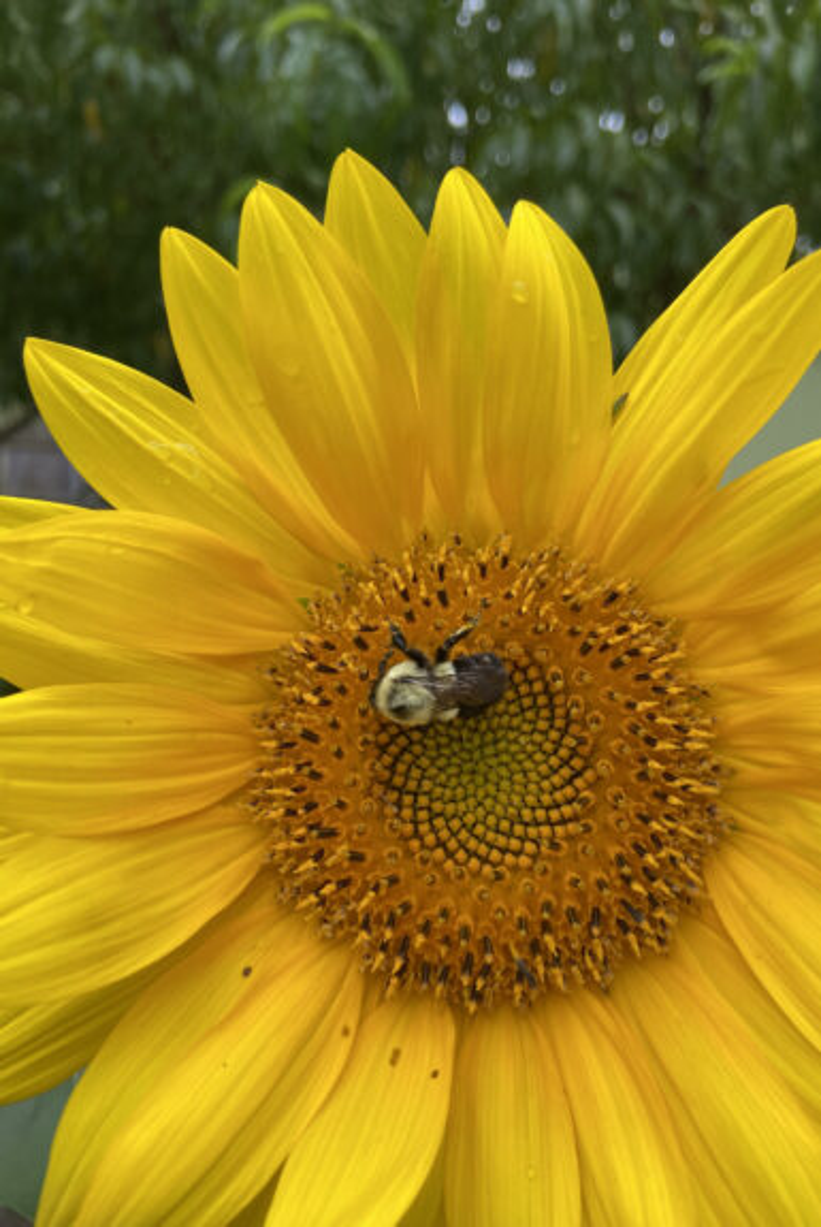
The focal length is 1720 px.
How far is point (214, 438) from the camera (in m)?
0.201
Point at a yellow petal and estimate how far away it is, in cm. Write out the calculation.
Pixel: (457, 346)
Edge pixels: (457, 526), (461, 171)
Size in the image = √((461 − 457)² + (526 − 171)²) = 355 px
Actual size ≈ 4.1 cm
Depth = focal length × actual size ÷ size in the image = 1720 × 4.1 ÷ 355 = 19.9 cm
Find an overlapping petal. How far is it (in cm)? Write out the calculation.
Pixel: (329, 370)
Edge pixels: (261, 186), (397, 545)
Size in the image = √((397 − 261)² + (545 − 186)²) = 384 px
Actual size ≈ 4.4 cm
Depth = focal length × actual size ÷ size in the image = 1720 × 4.4 ÷ 384 = 19.7 cm
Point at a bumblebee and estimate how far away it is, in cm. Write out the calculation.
Pixel: (438, 681)
Edge pixels: (372, 690), (506, 673)
Size in the image = √((506 − 372)² + (690 − 673)²) = 135 px
Actual size ≈ 1.5 cm
Depth = focal length × actual size ÷ size in the image = 1720 × 1.5 ÷ 135 = 19.1 cm
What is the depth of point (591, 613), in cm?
21.1
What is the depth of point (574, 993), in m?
0.205
